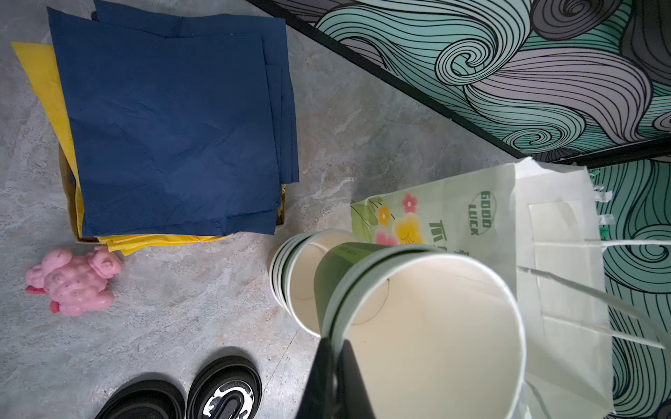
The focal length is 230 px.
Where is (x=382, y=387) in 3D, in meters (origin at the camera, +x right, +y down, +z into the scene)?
(0.029, 0.088, 0.130)

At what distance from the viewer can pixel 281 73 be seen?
0.30 meters

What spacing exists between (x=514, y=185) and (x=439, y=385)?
0.14m

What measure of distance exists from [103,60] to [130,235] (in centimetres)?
16.6

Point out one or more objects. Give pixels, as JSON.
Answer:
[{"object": "olive-green paper cup", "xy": [435, 326]}]

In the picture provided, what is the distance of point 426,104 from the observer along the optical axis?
20.69 inches

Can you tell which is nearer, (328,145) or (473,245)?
(473,245)

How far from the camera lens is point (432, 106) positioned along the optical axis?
53.4 centimetres

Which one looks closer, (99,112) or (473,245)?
(473,245)

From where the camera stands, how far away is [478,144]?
0.57 metres

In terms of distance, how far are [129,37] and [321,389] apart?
0.35 meters

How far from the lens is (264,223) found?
0.958 feet

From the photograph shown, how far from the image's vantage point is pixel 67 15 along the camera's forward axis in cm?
22.2

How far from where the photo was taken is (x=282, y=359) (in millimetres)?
352

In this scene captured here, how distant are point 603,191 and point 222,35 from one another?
2.929ft

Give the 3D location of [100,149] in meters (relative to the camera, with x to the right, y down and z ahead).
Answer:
(-0.231, -0.062, 0.236)

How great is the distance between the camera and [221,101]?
0.28 metres

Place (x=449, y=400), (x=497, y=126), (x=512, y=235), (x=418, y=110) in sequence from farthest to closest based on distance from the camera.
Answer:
(x=497, y=126)
(x=418, y=110)
(x=512, y=235)
(x=449, y=400)
